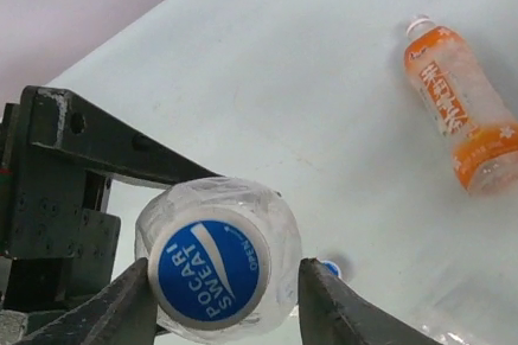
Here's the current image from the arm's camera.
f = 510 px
1. If the arm carries something sideways from the orange bottle at 496,152 to the white cap at 209,261, which direction does it move across the picture, left or right?
left
2. After rotating the image 360 degrees, does the white cap at 209,261 appear to the left of the orange bottle at 496,152?
yes
3. First claim: the white cap at 209,261 is nearer the camera than the orange bottle at 496,152. Second claim: the orange bottle at 496,152 is nearer the camera than the white cap at 209,261. Which is true, the first claim or the second claim?
the first claim
